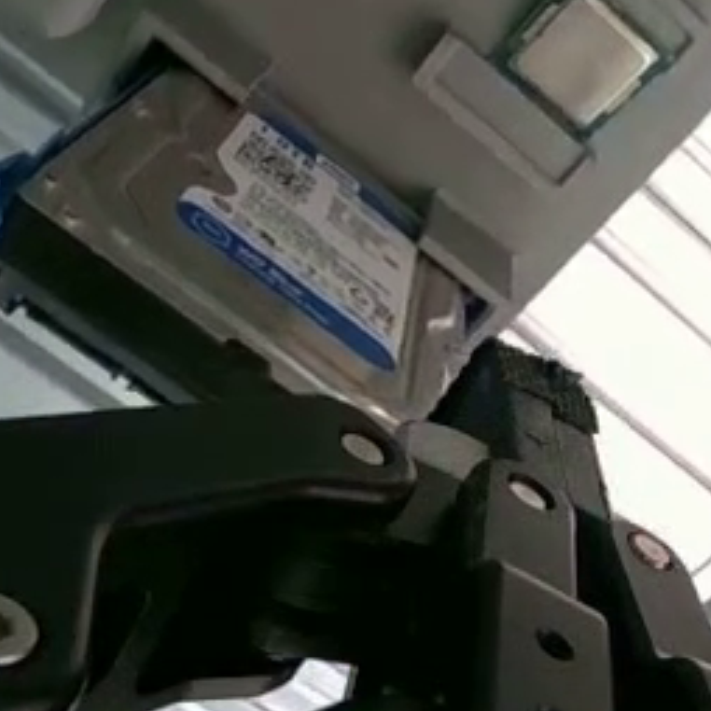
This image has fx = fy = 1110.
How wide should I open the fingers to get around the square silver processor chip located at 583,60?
About 1.3 in, judging by the image.
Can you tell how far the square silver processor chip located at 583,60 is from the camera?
Roughly 12.3 in.
